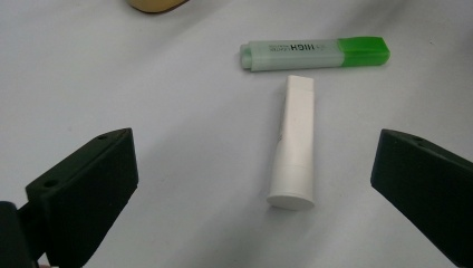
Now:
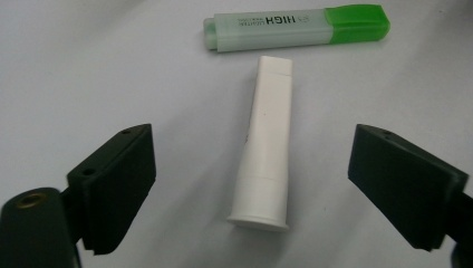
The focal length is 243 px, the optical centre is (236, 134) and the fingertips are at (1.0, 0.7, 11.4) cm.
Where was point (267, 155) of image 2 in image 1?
[298, 149]
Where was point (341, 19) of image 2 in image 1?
[350, 48]
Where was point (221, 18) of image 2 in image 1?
[255, 44]
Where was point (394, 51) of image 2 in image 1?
[394, 74]
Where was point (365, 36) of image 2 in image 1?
[370, 61]
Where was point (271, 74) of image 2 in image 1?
[298, 89]
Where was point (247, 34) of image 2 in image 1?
[276, 57]
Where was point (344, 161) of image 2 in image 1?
[356, 160]
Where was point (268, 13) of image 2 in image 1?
[292, 42]
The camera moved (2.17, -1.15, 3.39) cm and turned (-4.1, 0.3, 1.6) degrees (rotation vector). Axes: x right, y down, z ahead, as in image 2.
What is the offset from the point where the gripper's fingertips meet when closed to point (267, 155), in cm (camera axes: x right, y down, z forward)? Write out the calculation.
In image 1: (298, 149)
Lens distortion: small
With the camera's turn undone = (298, 149) rotated by (4.1, -0.3, -1.6) degrees = (297, 130)
Parallax in x = 297 - 267 = 30 px
Pixels from centre = 297 - 236 = 61 px
Depth = (focal length · move right - pixels from centre · move ahead) / parallax = (243 · 2.17 - 61 · 3.39) / 30 = (527.31 - 206.79) / 30 = 320.52 / 30 = 10.7 cm
Right of the camera = (x - centre x) · depth / focal length = (267 - 236) · 10.7 / 243 = 1.4 cm
Down from the camera = (y - centre y) · depth / focal length = (155 - 134) · 10.7 / 243 = 0.9 cm
Offset = (right, down, depth) - fingertips = (1.4, 0.9, 10.7) - (1.0, 0.7, 11.4) = (0.4, 0.2, -0.7) cm
Between the fingers? yes
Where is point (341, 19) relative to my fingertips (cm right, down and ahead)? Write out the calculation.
In image 1: (350, 48)
Lens distortion: small
With the camera's turn undone = (350, 48) rotated by (4.1, -0.3, -1.6) degrees = (349, 25)
Parallax in x = 349 - 341 = 8 px, too small to triangulate
Depth ≈ 15.7 cm
Right of the camera = (x - centre x) · depth / focal length = (341 - 236) · 15.7 / 243 = 6.8 cm
Down from the camera = (y - centre y) · depth / focal length = (19 - 134) · 15.7 / 243 = -7.4 cm
Offset = (right, down, depth) - fingertips = (6.8, -7.4, 15.7) - (1.0, 0.7, 11.4) = (5.8, -8.1, 4.3) cm
Between the fingers? no
